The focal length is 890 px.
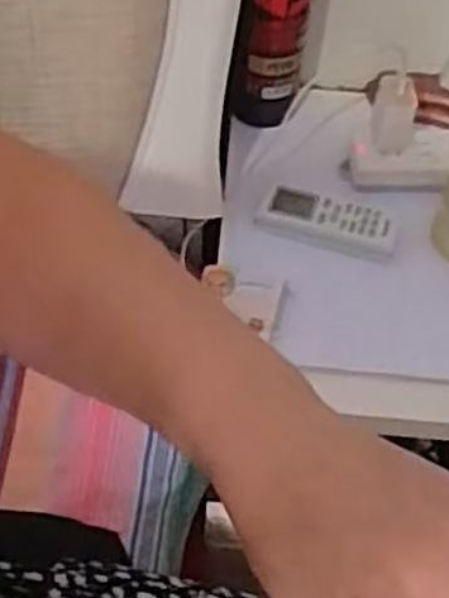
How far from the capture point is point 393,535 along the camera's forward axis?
0.263 m

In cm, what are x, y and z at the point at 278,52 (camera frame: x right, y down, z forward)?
(4.6, -21.0, 80.4)

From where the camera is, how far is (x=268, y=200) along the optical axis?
790 mm

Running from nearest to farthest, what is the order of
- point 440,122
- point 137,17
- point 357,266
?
point 137,17
point 357,266
point 440,122

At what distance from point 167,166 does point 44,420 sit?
235mm

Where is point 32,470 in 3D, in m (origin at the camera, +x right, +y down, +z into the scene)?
(-0.147, 0.131, 0.668)

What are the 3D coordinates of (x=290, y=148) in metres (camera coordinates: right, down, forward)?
(0.063, -0.143, 0.889)

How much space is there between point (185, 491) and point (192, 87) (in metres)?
0.321

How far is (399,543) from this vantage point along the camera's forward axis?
26.1cm

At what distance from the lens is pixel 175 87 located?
2.357 feet

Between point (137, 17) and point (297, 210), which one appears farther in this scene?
point (297, 210)

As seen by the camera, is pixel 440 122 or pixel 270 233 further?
pixel 440 122

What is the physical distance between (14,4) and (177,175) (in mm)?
182

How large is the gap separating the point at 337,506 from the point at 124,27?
19.65 inches

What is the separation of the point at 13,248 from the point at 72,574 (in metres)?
0.254

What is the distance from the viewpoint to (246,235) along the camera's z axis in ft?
2.580

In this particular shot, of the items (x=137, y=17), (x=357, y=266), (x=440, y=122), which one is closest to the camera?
(x=137, y=17)

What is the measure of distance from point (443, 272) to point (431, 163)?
11.6 centimetres

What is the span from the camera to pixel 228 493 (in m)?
0.285

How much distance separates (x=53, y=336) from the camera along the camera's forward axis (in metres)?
0.363

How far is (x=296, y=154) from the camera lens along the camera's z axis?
88.4 cm

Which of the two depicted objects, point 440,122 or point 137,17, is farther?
point 440,122

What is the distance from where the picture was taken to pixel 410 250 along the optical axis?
77.4cm
